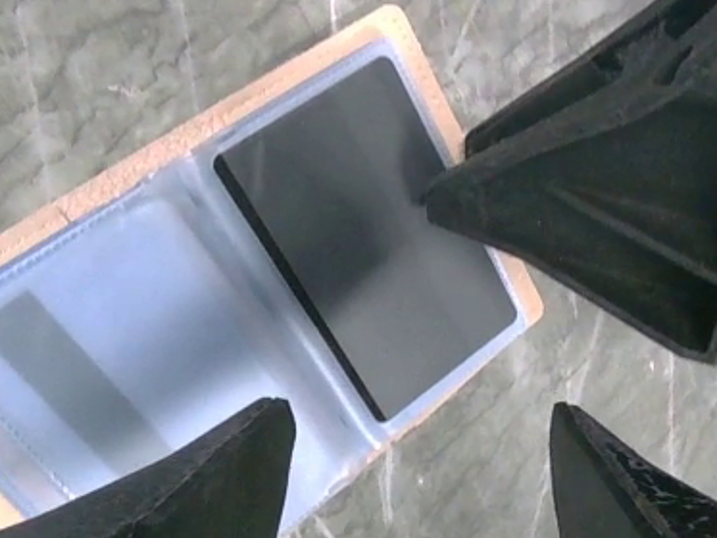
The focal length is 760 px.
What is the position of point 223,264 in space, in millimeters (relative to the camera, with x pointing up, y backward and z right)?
(1, -194, -33)

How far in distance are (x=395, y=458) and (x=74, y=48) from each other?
136 mm

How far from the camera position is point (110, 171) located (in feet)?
0.594

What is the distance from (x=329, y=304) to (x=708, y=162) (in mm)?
102

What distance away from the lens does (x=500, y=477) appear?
24.3 cm

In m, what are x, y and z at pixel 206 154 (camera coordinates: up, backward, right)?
(0.027, -0.191, -0.036)

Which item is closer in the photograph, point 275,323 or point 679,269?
point 679,269

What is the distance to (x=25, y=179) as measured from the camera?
17.4 centimetres

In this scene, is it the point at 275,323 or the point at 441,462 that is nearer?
the point at 275,323

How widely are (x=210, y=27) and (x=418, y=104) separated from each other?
5.9 cm

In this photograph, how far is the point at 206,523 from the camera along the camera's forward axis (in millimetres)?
101

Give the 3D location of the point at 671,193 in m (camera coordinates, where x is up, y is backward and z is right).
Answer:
(0.016, -0.152, 0.065)

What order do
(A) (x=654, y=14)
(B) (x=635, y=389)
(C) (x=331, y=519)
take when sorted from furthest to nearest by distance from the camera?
(B) (x=635, y=389)
(C) (x=331, y=519)
(A) (x=654, y=14)

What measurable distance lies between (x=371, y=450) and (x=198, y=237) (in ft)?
0.251

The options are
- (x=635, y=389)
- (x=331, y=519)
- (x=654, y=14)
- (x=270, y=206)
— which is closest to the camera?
(x=654, y=14)

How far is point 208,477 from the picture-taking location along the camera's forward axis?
0.105 meters

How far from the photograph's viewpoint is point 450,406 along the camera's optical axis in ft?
0.759

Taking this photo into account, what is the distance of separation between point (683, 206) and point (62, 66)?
0.137 meters

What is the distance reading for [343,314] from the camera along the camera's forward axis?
20.6 centimetres

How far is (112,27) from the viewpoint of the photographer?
18.0 centimetres

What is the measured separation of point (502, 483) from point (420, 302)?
72 mm

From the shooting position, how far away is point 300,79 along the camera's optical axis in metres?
0.200
